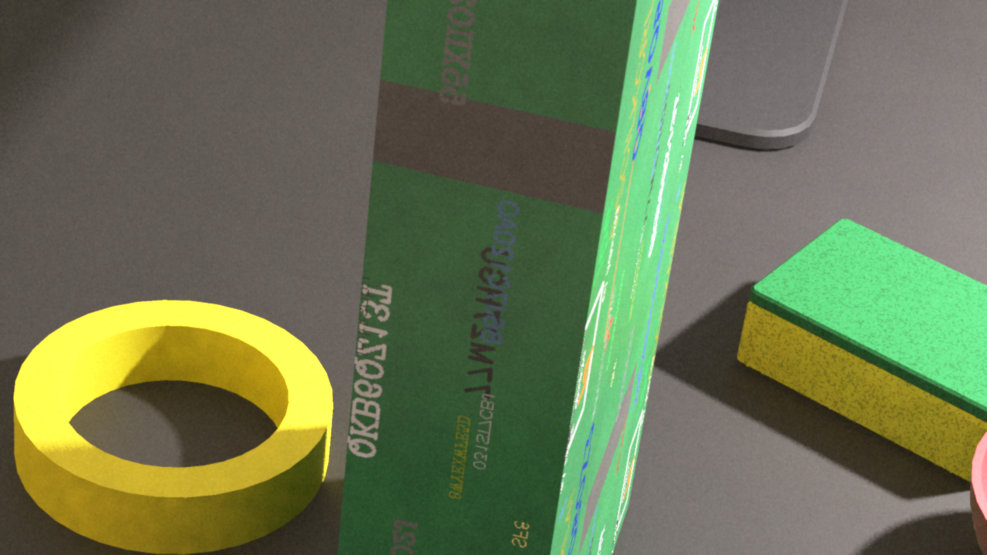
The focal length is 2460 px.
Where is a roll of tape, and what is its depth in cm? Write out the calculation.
Pixel: (172, 494)
Edge pixels: (14, 427), (330, 427)
Apparent size = 330 - 14 = 316 px
True size ≈ 10.3 cm
Depth = focal length · true size / apparent size = 2460 · 10.3 / 316 = 80.2 cm
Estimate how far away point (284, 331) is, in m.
0.85
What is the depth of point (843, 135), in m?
1.04
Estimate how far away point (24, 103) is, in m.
1.00
